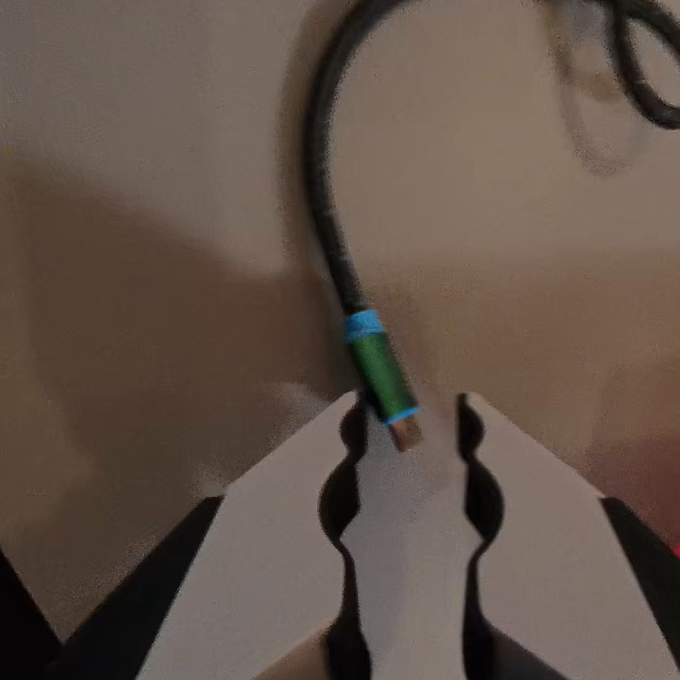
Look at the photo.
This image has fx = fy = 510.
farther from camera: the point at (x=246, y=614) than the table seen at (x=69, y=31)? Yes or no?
no
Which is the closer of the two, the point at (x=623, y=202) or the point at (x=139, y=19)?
The nearer one is the point at (x=139, y=19).
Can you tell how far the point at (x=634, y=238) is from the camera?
It's about 19.5 cm away.
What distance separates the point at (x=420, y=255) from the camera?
Estimated at 17.6 cm.
